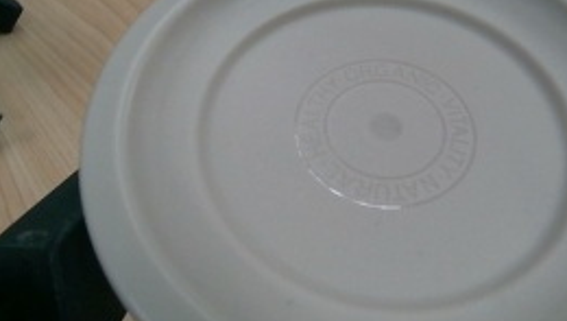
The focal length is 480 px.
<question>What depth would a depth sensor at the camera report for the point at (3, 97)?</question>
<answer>277 mm</answer>
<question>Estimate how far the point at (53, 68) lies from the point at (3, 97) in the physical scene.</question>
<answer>31 mm</answer>
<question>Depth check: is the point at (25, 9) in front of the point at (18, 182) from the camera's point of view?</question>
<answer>no</answer>
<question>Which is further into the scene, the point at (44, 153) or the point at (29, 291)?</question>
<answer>the point at (44, 153)</answer>
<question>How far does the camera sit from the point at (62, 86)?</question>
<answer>280 mm</answer>
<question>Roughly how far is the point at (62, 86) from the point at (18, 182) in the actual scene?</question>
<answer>66 mm</answer>
